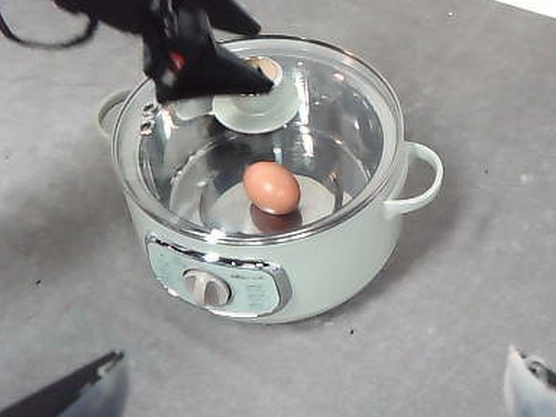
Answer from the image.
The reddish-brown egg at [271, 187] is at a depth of 567 mm.
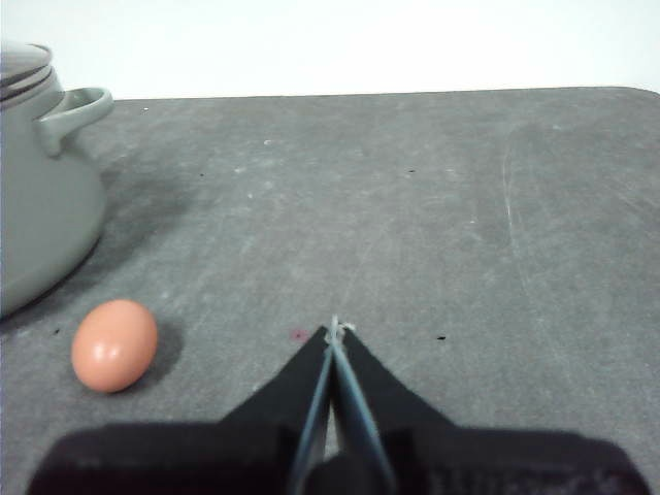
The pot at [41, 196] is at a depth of 298 mm.
